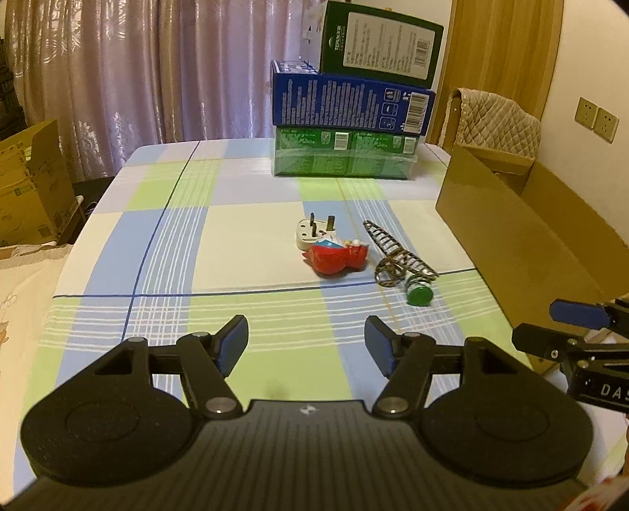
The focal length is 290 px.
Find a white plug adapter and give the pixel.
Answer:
(311, 233)

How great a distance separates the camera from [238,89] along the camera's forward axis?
4.075 ft

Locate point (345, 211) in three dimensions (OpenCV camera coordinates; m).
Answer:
(0.058, -0.060, 0.449)

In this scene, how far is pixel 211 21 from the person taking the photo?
98.0 cm

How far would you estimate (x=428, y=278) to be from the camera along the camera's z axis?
308mm

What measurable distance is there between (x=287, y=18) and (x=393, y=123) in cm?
104.1

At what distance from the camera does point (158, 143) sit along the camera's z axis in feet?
4.25

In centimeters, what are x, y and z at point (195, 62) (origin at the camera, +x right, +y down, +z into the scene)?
(-52.1, -86.7, 108.7)

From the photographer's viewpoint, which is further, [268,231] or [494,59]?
[494,59]

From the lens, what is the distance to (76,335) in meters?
0.24

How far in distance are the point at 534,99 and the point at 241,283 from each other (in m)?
1.06

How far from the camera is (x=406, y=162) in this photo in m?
0.52

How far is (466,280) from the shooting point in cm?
35.5

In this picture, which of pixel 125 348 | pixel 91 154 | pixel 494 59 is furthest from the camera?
pixel 91 154

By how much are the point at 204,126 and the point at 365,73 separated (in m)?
1.15

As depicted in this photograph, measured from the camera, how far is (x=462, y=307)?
12.59 inches

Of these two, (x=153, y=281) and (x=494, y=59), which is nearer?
(x=153, y=281)

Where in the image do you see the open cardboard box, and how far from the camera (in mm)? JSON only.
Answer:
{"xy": [507, 231], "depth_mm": 302}

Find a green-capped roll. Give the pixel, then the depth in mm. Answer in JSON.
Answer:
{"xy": [419, 292], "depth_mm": 308}

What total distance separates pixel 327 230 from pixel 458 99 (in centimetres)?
56.7
